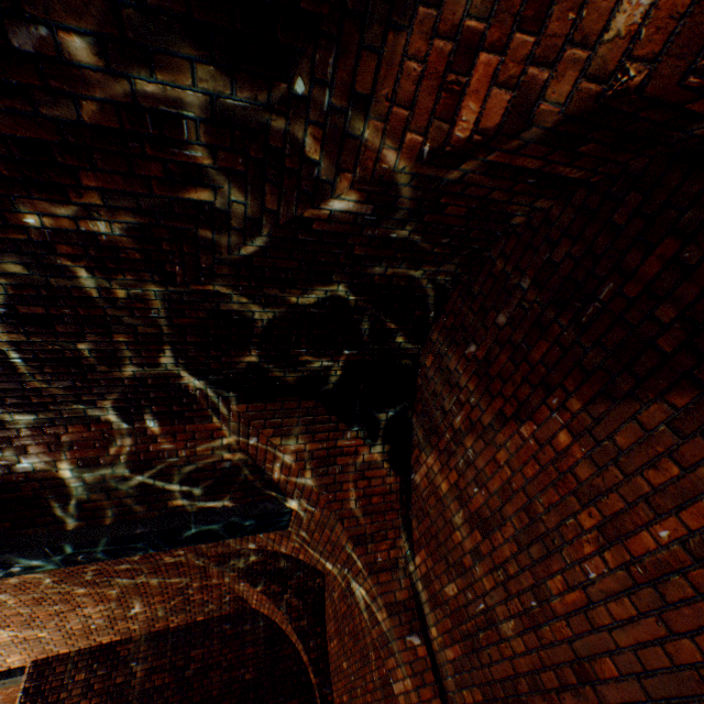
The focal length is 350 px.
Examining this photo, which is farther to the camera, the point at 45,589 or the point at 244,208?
the point at 45,589

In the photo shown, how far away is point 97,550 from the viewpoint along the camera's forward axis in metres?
3.56

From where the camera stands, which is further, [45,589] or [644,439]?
[45,589]

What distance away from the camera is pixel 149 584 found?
5805mm

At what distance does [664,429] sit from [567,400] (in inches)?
18.4

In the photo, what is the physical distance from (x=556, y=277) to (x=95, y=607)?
317 inches

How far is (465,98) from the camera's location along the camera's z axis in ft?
4.54

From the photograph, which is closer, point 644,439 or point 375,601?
point 644,439

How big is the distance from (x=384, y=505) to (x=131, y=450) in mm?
2538

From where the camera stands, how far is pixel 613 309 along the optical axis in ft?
5.62

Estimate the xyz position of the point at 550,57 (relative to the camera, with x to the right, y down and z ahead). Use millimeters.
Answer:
(677, -1003, 1200)

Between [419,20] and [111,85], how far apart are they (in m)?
1.26

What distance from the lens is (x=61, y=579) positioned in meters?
4.84

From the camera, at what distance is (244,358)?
114 inches

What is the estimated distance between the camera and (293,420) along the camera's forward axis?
3365 millimetres

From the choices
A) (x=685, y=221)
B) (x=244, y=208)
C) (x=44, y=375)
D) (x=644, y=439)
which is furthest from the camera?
(x=44, y=375)

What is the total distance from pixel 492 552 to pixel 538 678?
678mm

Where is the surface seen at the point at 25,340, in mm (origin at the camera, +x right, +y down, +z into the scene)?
(-2150, -76, 2320)

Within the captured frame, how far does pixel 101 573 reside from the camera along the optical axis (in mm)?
5059

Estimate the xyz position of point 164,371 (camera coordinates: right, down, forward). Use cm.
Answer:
(-148, 15, 278)

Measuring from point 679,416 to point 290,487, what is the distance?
130 inches

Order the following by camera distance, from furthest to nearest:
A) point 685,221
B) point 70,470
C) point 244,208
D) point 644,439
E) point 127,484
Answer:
point 127,484, point 70,470, point 244,208, point 644,439, point 685,221

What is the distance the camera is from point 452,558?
9.70 ft
